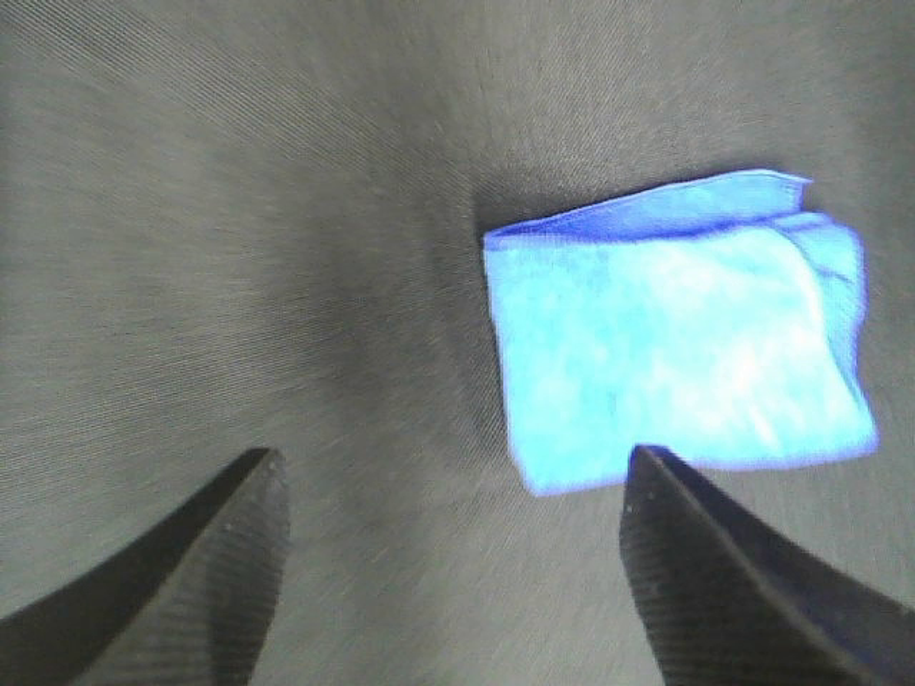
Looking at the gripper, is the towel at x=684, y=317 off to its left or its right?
I'm going with right.
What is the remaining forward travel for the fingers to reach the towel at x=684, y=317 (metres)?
That'd be 0.183 metres.
